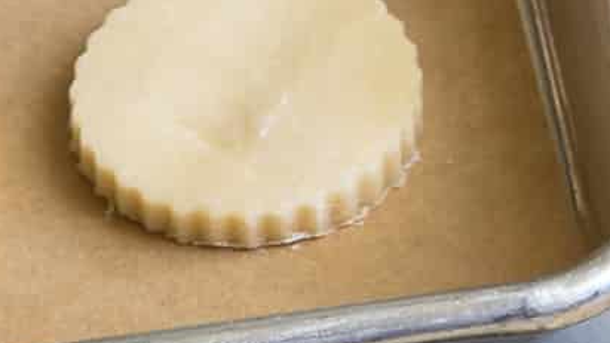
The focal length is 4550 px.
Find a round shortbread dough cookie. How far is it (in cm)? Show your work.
Position in the image: (245, 106)
Edges: (73, 116), (422, 92)
Size in the image = √((422 − 73)² + (116 − 92)²) = 350 px
Actual size ≈ 5.7 cm
Distance = focal length × actual size / size in the image = 4550 × 5.7 / 350 = 74.1 cm
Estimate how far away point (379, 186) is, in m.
0.740
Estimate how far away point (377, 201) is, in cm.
74.2
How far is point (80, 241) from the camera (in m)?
0.736
